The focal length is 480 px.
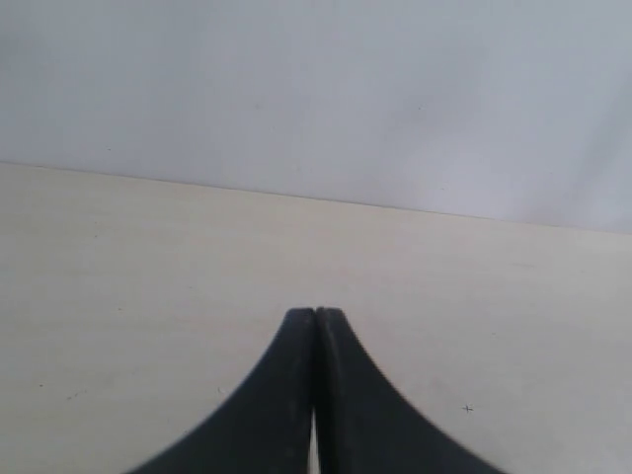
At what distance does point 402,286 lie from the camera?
0.580m

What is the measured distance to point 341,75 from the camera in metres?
0.649

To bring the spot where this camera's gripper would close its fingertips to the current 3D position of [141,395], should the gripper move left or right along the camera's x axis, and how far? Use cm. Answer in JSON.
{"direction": "left", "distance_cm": 12.9}

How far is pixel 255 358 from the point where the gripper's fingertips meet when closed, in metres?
0.320

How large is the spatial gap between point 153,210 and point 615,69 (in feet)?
2.258

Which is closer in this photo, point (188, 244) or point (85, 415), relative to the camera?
point (85, 415)

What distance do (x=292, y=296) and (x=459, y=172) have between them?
0.395 m

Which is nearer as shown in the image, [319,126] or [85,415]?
[85,415]

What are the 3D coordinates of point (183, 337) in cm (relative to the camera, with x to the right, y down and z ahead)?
(-11.4, 10.6, 42.4)

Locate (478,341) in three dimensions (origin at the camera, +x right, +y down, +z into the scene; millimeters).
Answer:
(176, 135, 524)

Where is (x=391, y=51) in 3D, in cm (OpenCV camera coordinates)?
(10.2, -21.6, 64.5)

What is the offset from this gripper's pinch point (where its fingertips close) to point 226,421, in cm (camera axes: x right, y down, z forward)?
(-1.4, -0.2, -4.9)

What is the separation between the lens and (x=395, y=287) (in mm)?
576

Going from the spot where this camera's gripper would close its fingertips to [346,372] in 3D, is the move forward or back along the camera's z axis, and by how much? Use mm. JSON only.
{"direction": "back", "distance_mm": 34}

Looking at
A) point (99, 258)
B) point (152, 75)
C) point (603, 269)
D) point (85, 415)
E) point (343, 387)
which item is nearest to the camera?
point (343, 387)

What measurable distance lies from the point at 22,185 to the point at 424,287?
0.494m

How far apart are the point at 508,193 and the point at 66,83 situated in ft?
2.205

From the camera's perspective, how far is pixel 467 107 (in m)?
0.713

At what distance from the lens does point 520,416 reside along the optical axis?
0.440 m

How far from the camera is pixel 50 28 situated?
55.6 centimetres

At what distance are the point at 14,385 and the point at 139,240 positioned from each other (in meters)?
0.213

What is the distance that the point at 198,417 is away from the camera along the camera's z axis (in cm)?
35.9

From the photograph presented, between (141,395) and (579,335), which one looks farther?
(579,335)

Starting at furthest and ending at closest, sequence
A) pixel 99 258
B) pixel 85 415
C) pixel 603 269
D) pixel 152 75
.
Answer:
pixel 603 269, pixel 152 75, pixel 99 258, pixel 85 415

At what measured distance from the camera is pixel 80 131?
2.046 feet

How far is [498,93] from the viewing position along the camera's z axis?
2.330ft

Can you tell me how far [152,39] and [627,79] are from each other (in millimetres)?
682
